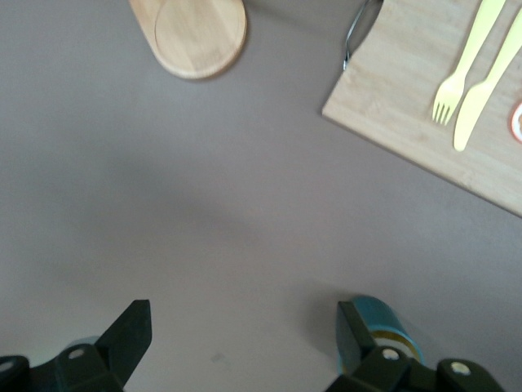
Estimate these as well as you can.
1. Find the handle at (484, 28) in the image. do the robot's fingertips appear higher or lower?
In the image, the robot's fingertips appear lower than the handle at (484, 28).
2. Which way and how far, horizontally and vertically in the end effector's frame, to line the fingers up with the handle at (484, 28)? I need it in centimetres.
Shift 25.7 cm to the right and 23.6 cm up.
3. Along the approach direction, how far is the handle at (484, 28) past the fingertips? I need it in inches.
Approx. 8.2 in.
